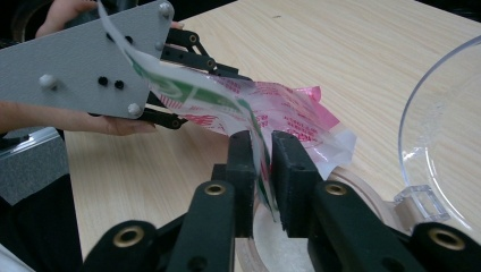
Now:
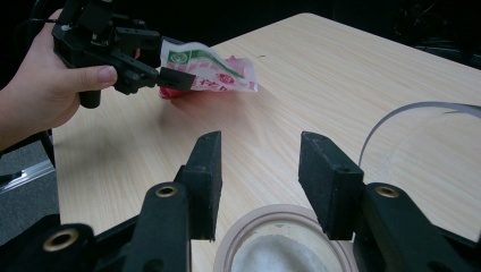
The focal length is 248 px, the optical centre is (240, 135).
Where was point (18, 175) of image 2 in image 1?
[26, 138]
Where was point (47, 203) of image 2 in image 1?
[55, 166]
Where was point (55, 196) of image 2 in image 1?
[62, 160]
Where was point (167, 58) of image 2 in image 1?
moved
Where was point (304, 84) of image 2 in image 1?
[323, 47]
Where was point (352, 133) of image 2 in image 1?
[373, 98]
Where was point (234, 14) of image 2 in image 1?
out of view
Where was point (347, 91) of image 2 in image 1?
[369, 55]
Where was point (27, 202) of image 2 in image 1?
[36, 165]
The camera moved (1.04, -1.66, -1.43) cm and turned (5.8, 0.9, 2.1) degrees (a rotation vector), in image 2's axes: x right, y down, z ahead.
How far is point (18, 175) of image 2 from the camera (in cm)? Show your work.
In image 1: (26, 138)
Lens distortion: small
Without the rotation = (26, 138) rotated by (-5.8, -0.9, -2.1) degrees = (18, 172)
Disparity in y = 172 − 175 = -3 px, too small to triangulate
Depth by eye ≈ 127.7 cm
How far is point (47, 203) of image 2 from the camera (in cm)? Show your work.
In image 1: (55, 166)
Lens distortion: small
Without the rotation = (55, 166) rotated by (-5.8, -0.9, -2.1) degrees = (47, 200)
Disparity in y = 200 − 203 = -3 px, too small to triangulate
Depth by eye ≈ 113.6 cm
